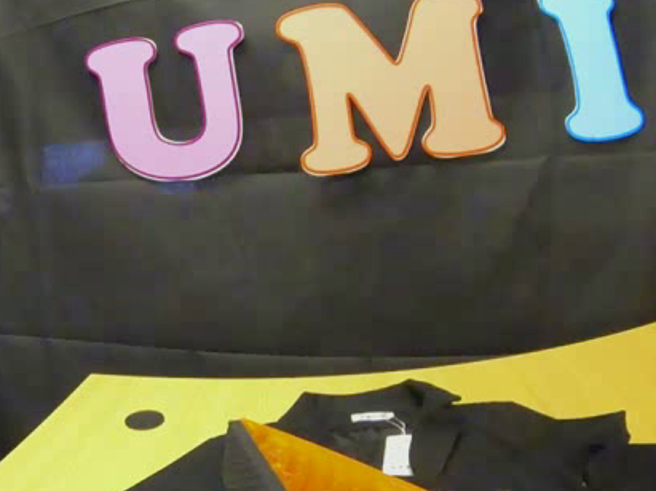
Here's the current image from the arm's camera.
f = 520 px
Input: What's the distance from my viewpoint to the surface at (481,233)?
A. 0.833 m B. 2.921 m C. 1.560 m
Output: A
Input: Distance from the surface at (423,404) to the surface at (13,346)?
A. 3.481 m B. 1.623 m C. 0.757 m D. 0.353 m
Output: C
Input: How far into the scene is the surface at (13,346), counting from the camera?
A. 1.429 m B. 0.476 m C. 0.825 m
Output: C
Input: Which is farther away in this picture, the surface at (525,104) or the surface at (423,404)?
A. the surface at (525,104) B. the surface at (423,404)
Output: A
Input: How far away does the surface at (304,19) sit from the point where this was shot?
A. 1.580 m B. 3.346 m C. 0.746 m
Output: C
Input: Tell me whether the surface at (511,62) is closer to the camera than the surface at (415,436).
A. No B. Yes
Output: A
Input: Checking: how far is the surface at (481,233) from the surface at (511,62)?
A. 0.318 m B. 0.674 m
Output: A
Input: The surface at (415,436) from the surface at (525,104), distance?
A. 1.010 m B. 0.597 m C. 1.710 m D. 0.352 m
Output: B
